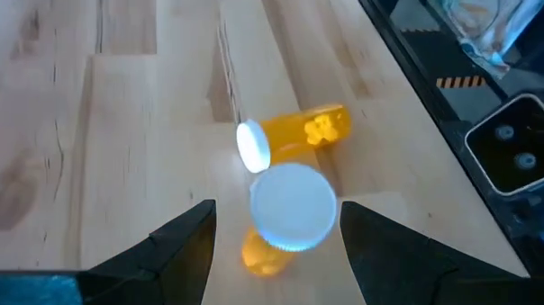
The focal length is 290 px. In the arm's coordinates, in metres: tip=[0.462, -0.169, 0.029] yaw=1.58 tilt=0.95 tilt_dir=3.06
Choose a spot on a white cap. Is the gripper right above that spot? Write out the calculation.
White cap: at (293, 196)
Spot straight below the gripper: (284, 215)
Error right in the picture: about -0.003 m
Error up in the picture: about -0.006 m (measured in the arm's xy plane; from this camera angle, the point appears above the landing spot)
Picture right, in the arm's axes = (cos(yaw), sin(yaw)) = (cos(1.58), sin(1.58)) = (-0.009, 1.000)
Picture up, in the arm's axes = (-sin(yaw), cos(yaw)) = (-1.000, -0.009)
Move = error right * picture right + error up * picture up = -0.003 * (-0.009, 1.000) + (-0.006) * (-1.000, -0.009) = (0.006, -0.003) m
Goal = tip + move = (0.462, -0.169) + (0.006, -0.003) = (0.468, -0.172) m
Length of the move = sqrt(0.006^2 + (-0.003)^2) = 0.007 m
Lined up (within 0.02 m)? 0.007 < 0.02, so yes
